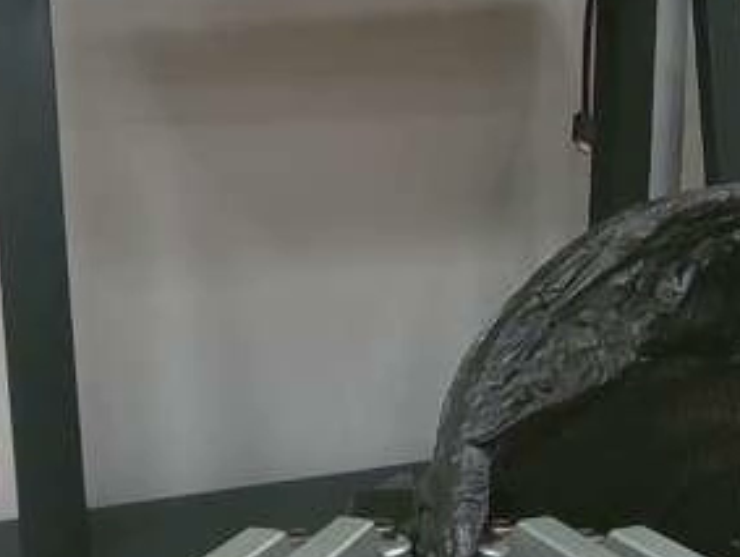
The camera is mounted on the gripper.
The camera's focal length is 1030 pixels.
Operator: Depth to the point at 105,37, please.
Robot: 88.9 cm
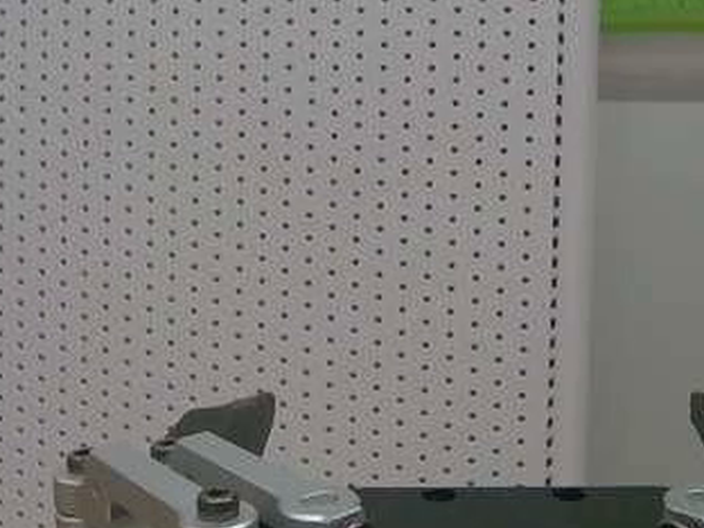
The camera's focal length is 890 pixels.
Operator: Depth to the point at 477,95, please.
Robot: 60.1 cm
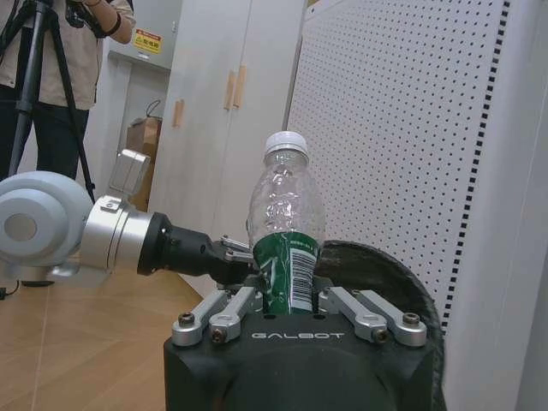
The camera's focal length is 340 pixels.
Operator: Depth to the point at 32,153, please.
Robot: 217.9 cm
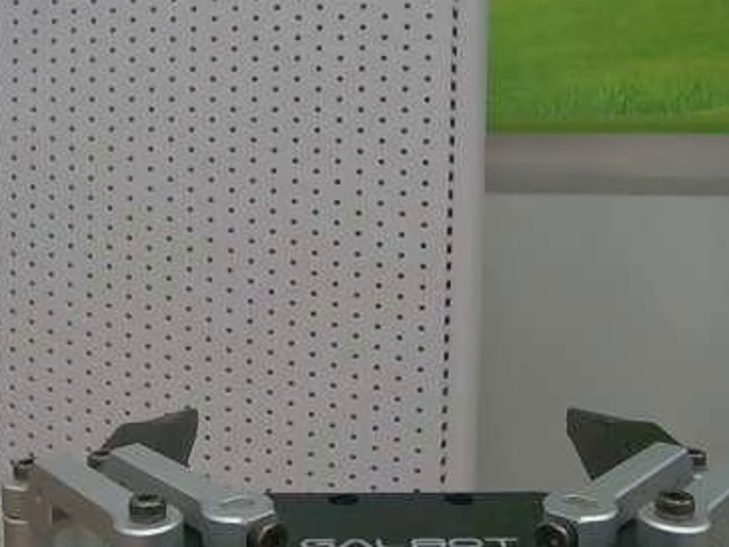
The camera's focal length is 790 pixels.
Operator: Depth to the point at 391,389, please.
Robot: 62.3 cm
